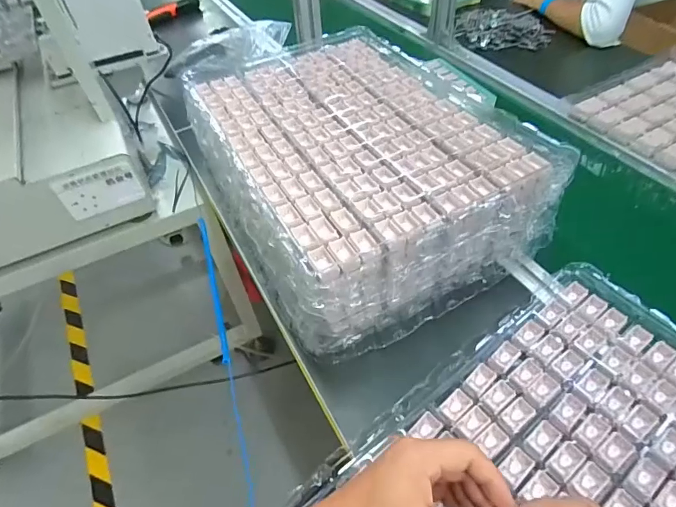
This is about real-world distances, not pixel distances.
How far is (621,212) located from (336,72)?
561 millimetres

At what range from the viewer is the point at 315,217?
1.530 ft

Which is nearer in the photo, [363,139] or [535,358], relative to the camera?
[535,358]

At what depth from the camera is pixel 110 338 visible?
1511 mm

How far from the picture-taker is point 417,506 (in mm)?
269

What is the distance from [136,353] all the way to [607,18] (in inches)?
67.89

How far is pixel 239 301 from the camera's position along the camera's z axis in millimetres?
1123

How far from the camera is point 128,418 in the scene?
3.793 ft

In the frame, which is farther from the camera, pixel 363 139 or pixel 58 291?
pixel 58 291

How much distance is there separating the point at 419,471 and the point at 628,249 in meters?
0.687

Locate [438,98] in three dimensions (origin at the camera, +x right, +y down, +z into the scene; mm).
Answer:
(149, -228, 615)

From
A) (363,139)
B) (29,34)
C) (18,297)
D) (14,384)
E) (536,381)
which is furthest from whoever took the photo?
(18,297)

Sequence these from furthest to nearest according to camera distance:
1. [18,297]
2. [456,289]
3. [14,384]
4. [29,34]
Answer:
[18,297], [14,384], [29,34], [456,289]

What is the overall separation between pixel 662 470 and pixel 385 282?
0.312 metres

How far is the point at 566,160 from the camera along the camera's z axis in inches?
19.04

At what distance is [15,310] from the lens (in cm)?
148.1

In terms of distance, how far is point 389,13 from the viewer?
112.4cm

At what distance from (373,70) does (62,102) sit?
0.608m

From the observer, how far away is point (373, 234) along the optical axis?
1.450 feet

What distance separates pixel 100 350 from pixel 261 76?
125.5 cm

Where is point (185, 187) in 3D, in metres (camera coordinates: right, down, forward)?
(-0.311, -0.134, 0.850)

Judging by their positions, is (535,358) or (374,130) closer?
(535,358)

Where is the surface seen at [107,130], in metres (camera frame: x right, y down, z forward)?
(-0.406, -0.215, 0.732)
